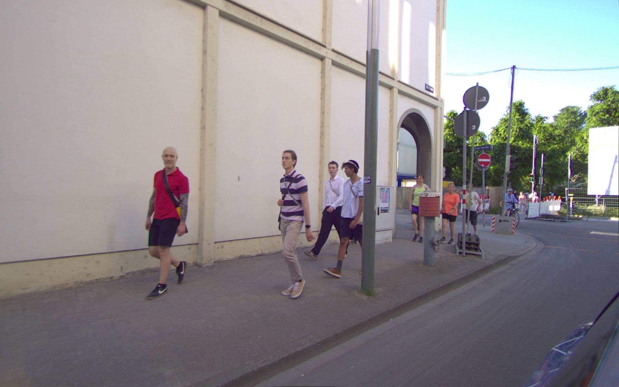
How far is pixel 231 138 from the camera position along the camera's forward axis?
562 cm

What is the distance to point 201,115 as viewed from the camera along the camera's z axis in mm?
5215

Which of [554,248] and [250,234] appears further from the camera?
[554,248]

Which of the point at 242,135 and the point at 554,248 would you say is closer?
the point at 242,135

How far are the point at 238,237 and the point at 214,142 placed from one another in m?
1.65

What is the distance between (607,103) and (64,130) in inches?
1441

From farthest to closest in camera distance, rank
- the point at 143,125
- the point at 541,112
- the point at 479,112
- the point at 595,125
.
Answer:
the point at 541,112
the point at 595,125
the point at 479,112
the point at 143,125

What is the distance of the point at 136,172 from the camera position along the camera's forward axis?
4554 millimetres

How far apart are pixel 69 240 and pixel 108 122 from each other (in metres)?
1.54

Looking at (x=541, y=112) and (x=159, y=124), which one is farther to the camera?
(x=541, y=112)

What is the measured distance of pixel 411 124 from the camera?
11662mm

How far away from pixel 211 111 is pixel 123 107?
4.11ft

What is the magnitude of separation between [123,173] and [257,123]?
7.99 ft

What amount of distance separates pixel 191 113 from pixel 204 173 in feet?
3.11

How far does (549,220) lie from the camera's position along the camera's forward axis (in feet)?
56.7

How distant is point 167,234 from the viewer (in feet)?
13.0

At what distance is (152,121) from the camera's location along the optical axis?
4721 millimetres

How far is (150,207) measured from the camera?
4.24m

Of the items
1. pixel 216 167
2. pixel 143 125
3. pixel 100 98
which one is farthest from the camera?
pixel 216 167

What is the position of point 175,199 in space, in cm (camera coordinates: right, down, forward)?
(-164, 12, 404)

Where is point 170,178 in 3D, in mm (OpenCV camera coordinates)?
(-1713, -134, 4063)

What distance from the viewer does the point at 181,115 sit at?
4999 millimetres

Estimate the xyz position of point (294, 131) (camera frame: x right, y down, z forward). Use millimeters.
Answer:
(-229, -1149, 6598)
